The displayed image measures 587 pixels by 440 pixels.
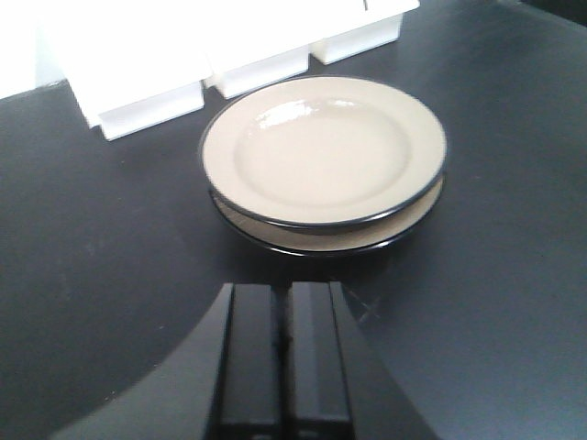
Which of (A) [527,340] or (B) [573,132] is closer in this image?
(A) [527,340]

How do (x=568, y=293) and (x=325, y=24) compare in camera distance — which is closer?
(x=568, y=293)

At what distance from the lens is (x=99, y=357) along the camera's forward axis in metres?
0.365

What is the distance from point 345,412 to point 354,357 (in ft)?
0.052

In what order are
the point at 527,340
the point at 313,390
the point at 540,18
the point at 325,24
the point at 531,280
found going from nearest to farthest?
1. the point at 313,390
2. the point at 527,340
3. the point at 531,280
4. the point at 325,24
5. the point at 540,18

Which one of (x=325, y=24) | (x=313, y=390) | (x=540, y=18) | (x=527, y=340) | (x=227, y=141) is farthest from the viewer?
(x=540, y=18)

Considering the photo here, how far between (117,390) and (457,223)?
323mm

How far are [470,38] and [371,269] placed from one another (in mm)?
474

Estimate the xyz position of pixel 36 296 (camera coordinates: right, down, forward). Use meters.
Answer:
(-0.227, 0.089, 0.418)

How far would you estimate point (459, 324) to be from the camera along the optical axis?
35.4 centimetres

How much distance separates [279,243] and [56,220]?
0.899 feet

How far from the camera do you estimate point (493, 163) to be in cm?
48.2

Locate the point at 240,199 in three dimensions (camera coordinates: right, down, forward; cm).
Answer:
(-3.7, 0.0, 39.0)

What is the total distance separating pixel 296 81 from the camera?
0.500 metres

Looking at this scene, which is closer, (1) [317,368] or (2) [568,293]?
(1) [317,368]

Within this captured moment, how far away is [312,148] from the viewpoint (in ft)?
1.523

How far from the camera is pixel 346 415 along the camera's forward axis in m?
0.073

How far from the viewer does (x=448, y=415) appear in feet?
1.004

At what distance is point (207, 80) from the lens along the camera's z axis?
615 millimetres

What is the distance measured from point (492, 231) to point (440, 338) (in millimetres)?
126

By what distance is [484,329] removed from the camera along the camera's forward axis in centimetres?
34.8

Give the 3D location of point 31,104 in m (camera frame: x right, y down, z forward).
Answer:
(-0.380, -0.145, 0.688)

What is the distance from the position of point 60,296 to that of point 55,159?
9.09 inches
